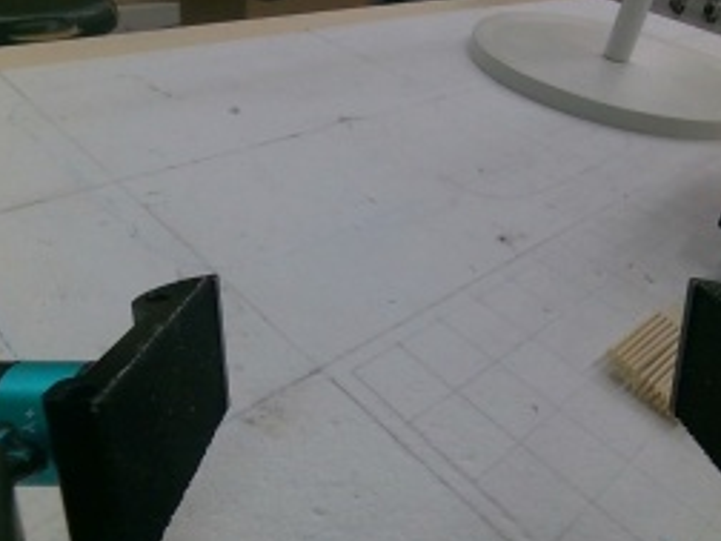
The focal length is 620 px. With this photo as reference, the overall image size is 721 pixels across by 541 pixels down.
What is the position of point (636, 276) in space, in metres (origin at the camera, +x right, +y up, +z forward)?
(0.109, -0.002, 0.240)

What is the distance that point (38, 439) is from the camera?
0.07 m

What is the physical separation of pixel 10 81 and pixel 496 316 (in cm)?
26.2

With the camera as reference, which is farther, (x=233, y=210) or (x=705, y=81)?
(x=705, y=81)

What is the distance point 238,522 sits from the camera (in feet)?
0.46

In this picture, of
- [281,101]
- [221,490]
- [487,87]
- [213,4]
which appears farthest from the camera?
[213,4]

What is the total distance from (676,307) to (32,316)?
0.22m

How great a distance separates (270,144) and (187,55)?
11.9 centimetres

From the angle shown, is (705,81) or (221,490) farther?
(705,81)

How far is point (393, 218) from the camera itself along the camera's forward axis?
25.2 centimetres

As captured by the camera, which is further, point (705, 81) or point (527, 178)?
point (705, 81)

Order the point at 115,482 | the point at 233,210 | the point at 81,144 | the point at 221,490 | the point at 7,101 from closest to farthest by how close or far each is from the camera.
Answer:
the point at 115,482 < the point at 221,490 < the point at 233,210 < the point at 81,144 < the point at 7,101

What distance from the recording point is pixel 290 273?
215mm

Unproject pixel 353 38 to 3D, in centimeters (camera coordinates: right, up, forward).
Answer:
(-0.4, 16.1, 43.4)

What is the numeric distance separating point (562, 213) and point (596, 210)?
0.062 feet

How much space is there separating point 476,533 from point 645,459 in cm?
5.8

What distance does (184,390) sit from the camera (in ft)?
0.28

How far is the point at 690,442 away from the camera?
0.570 feet

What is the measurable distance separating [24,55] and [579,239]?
0.981 ft

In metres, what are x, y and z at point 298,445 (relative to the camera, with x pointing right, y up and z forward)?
(-0.016, -0.045, 0.159)

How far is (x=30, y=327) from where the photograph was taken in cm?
18.1

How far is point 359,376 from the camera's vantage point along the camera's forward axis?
7.10 inches

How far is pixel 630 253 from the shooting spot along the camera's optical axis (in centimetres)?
25.4
